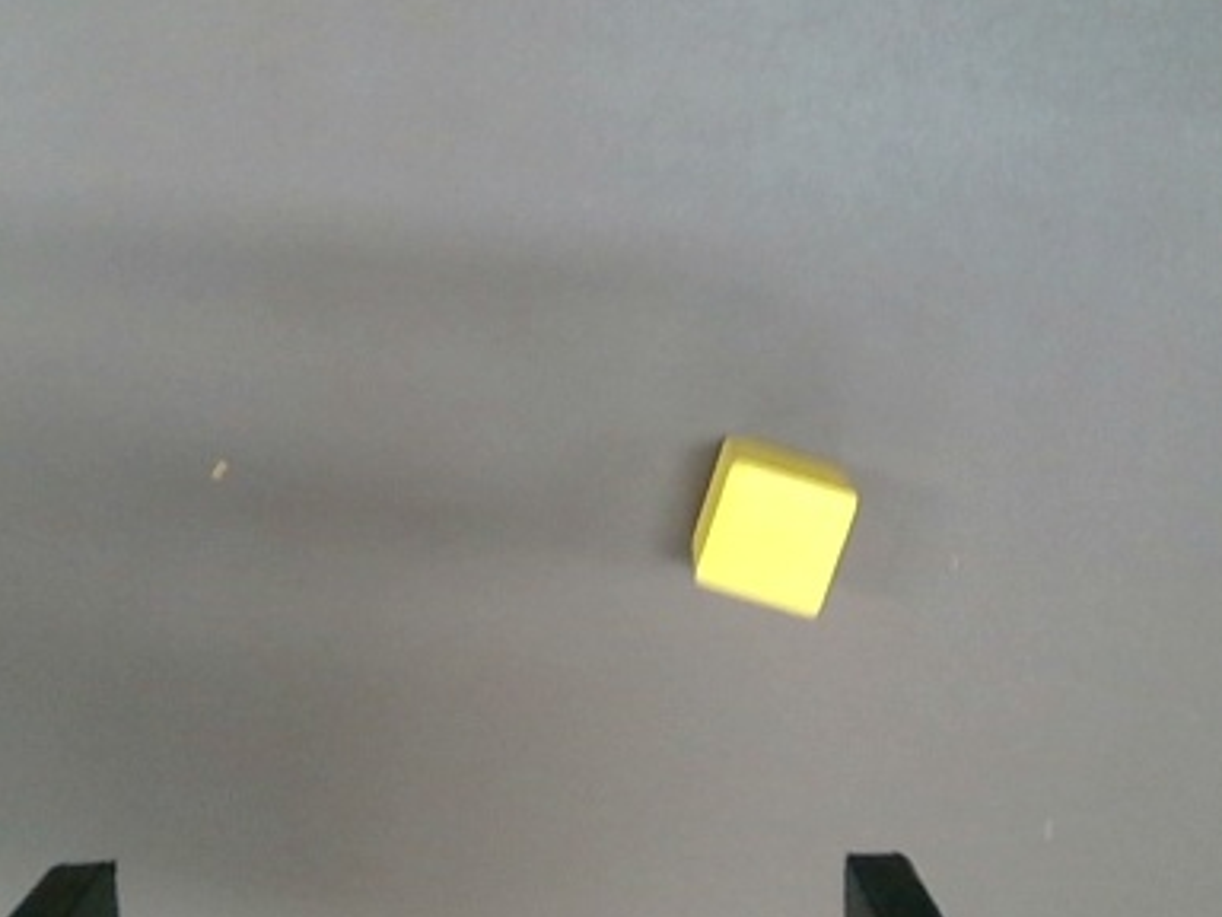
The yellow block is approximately 0.056 metres in width.
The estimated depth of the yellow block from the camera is 0.473 metres.
